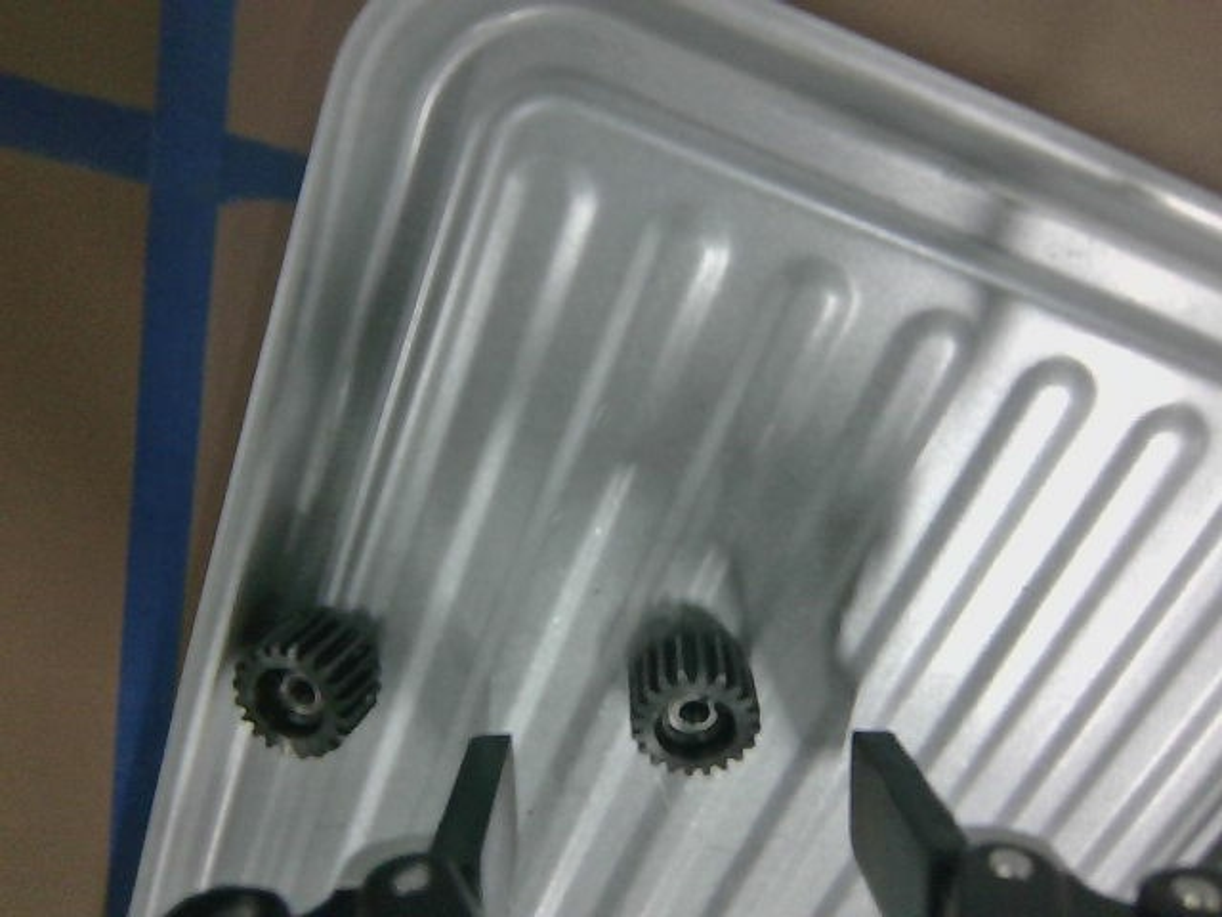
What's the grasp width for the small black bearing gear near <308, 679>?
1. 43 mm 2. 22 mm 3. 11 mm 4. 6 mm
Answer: 2.
